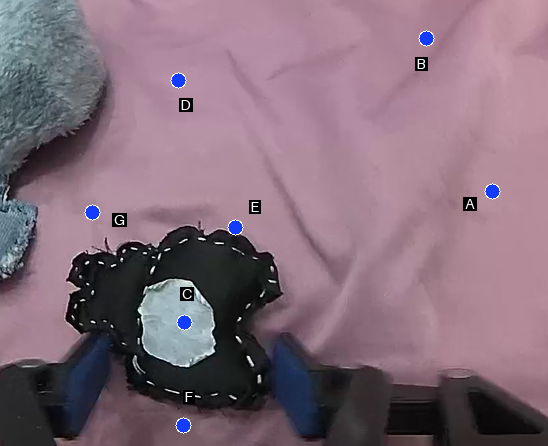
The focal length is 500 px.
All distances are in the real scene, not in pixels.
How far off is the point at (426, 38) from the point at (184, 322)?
15.4 cm
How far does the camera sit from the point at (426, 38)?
20.0 cm
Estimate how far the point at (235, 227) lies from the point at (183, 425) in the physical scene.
6.8 cm
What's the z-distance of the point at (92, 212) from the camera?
18.4 cm
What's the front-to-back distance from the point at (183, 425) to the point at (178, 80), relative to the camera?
6.1 cm
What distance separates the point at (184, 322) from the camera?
12.8 cm
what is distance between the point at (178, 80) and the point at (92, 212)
6.8 cm
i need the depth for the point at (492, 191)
17.1 cm
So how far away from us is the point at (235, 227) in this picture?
17.3 cm
